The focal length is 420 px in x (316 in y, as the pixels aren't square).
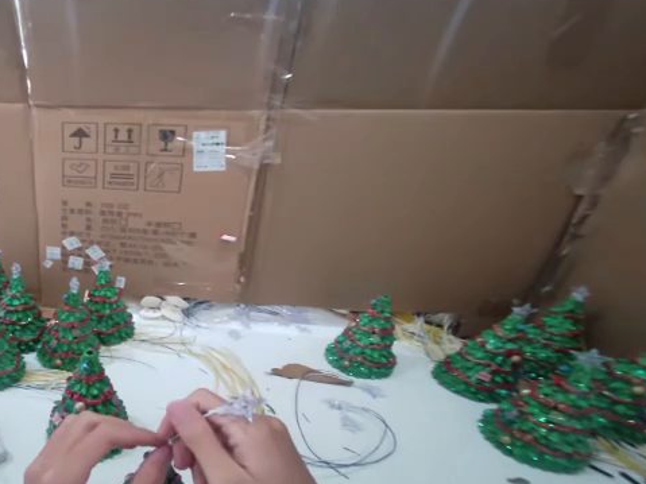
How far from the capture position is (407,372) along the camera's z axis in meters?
0.799

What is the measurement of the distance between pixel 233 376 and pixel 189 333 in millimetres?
138

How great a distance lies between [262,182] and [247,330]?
1.192 ft

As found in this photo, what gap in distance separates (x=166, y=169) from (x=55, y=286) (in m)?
0.369

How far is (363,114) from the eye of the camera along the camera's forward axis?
702mm

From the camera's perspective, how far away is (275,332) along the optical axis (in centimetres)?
83.1

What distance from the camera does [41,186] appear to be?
24.33 inches

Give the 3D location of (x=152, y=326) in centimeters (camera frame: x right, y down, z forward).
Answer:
(-29.0, 20.8, 72.6)

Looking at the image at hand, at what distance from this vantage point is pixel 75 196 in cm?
63.9

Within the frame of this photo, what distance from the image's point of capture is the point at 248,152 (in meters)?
0.679

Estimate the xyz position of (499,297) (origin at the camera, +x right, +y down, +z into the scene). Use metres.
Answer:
(0.277, 0.130, 0.942)

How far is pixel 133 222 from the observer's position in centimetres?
68.0

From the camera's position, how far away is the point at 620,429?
760mm

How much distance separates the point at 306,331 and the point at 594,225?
481 millimetres

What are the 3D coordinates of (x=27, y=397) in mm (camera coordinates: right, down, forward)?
(-374, 285, 468)

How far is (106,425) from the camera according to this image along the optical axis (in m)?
0.266

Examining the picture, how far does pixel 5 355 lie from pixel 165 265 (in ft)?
1.091
